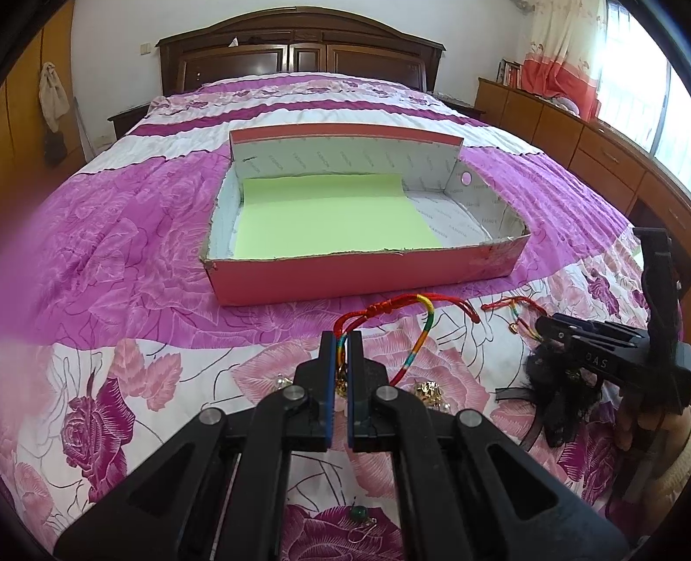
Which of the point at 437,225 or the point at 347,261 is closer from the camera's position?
the point at 347,261

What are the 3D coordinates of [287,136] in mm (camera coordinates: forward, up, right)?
(244, 148, -60)

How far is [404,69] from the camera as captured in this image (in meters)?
1.440

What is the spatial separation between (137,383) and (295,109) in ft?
2.585

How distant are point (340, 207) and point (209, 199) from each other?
15.4 cm

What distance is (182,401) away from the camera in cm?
12.9

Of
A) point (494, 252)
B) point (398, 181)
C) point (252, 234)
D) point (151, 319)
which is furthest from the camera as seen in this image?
point (398, 181)

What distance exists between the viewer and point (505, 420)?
0.141 metres

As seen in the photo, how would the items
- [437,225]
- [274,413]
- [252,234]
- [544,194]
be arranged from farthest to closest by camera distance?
[544,194] → [437,225] → [252,234] → [274,413]

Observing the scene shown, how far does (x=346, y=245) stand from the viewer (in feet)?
0.792

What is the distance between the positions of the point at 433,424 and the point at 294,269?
12.4cm

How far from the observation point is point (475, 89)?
1706mm

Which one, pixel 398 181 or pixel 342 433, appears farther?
pixel 398 181

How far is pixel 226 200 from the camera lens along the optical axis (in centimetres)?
22.5

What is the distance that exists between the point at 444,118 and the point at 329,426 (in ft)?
3.477

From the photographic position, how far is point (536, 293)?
220mm

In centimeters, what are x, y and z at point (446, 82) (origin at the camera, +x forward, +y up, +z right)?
(164.2, 162.2, 84.4)

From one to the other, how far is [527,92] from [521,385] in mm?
2247

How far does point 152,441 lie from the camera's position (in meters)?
0.106

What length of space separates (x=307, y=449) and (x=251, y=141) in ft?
0.892

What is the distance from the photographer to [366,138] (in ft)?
0.862

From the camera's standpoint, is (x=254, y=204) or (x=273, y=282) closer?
(x=273, y=282)

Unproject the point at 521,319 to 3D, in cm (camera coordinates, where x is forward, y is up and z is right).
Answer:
(19.9, -3.5, 15.6)
